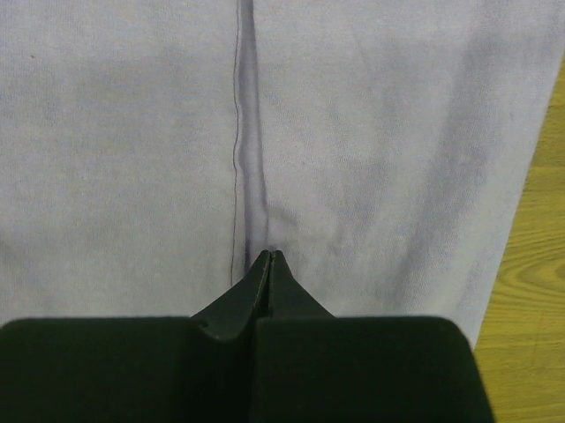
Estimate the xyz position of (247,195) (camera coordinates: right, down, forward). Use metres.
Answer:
(-0.015, -0.008, 0.144)

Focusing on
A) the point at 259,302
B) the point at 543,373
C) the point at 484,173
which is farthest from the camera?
the point at 543,373

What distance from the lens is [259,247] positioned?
0.500 ft

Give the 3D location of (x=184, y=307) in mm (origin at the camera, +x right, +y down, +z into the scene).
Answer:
(-47, 44, 162)

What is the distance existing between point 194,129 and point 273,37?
1.76 inches

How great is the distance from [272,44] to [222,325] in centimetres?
10.1

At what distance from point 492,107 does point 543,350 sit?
14.4cm

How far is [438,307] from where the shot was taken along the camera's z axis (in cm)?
17.0

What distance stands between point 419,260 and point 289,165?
0.076 m

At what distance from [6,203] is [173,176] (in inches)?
2.72

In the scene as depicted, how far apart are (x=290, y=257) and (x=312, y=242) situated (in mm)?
12

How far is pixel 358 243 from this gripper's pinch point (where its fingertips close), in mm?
41

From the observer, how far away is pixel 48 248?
14.7cm

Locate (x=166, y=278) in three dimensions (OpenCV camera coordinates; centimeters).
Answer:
(-5.3, 3.0, 15.6)

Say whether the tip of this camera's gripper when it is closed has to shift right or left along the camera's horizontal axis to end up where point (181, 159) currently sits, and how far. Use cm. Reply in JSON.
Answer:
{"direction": "left", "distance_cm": 3.5}

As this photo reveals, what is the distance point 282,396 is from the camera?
30mm

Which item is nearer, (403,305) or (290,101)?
(290,101)

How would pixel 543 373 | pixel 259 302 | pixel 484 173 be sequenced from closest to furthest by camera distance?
pixel 259 302
pixel 484 173
pixel 543 373

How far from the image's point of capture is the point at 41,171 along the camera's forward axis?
0.136 metres

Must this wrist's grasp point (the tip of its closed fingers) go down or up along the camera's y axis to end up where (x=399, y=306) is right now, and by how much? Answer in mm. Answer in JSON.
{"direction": "down", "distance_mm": 26}

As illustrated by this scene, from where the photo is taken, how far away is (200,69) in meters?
0.127

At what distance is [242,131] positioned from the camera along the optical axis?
0.448 feet

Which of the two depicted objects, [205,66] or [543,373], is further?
[543,373]

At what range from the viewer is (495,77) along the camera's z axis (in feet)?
0.446

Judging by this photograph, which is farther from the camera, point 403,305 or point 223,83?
point 403,305

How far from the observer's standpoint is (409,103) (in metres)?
0.137

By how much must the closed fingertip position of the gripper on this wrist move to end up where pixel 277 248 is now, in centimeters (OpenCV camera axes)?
(0.3, -0.4, 0.5)
